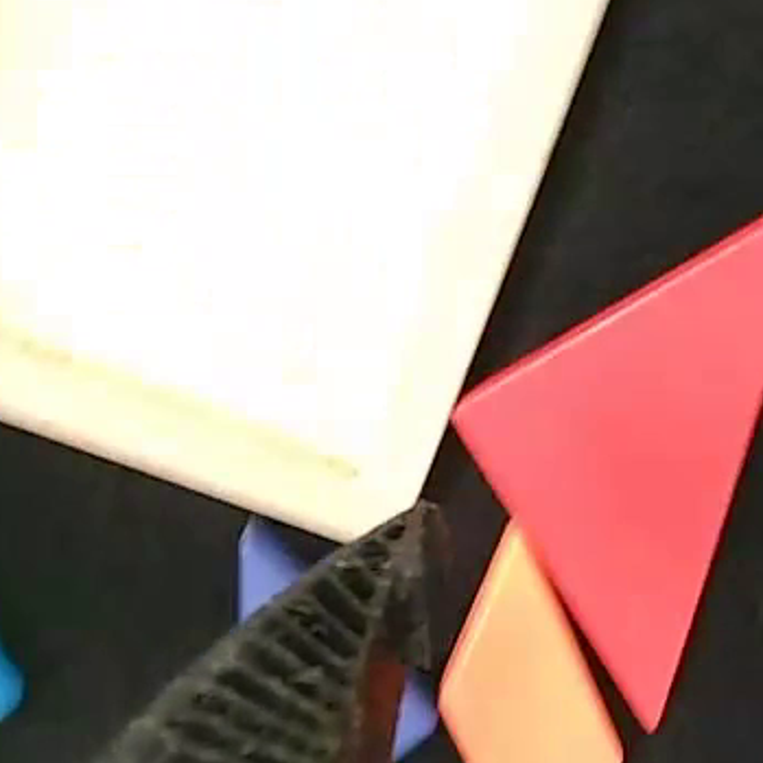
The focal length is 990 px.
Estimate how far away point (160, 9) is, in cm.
15.3
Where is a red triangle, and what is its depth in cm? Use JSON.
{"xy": [670, 431], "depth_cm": 16.9}
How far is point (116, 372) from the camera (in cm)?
16.3
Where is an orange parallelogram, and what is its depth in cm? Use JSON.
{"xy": [532, 726], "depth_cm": 17.3}
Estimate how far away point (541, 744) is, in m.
0.174
